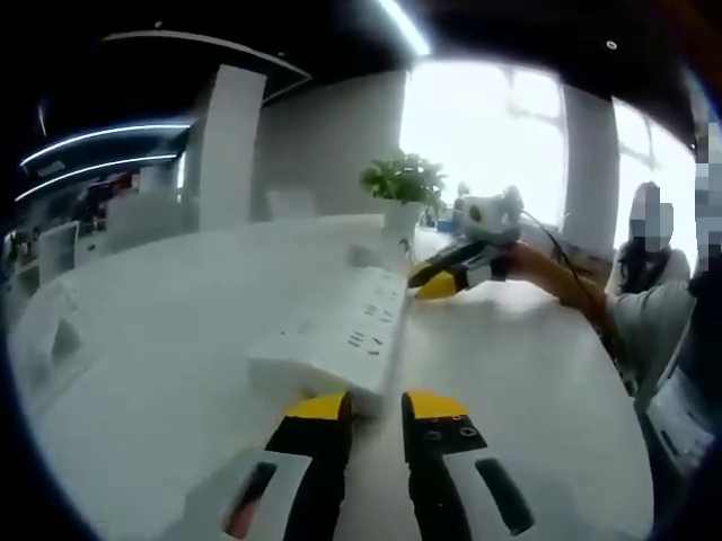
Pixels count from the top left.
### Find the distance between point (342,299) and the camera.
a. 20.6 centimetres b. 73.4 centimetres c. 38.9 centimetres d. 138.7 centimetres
a. 20.6 centimetres

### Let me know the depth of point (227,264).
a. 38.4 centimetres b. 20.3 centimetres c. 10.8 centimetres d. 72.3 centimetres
a. 38.4 centimetres

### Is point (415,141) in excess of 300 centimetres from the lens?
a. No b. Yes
a. No

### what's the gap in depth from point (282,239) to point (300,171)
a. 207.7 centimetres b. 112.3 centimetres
a. 207.7 centimetres

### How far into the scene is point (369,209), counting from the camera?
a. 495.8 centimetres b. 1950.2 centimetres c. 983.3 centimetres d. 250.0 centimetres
d. 250.0 centimetres

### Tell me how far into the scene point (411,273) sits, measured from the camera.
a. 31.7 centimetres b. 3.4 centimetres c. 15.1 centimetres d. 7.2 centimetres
a. 31.7 centimetres

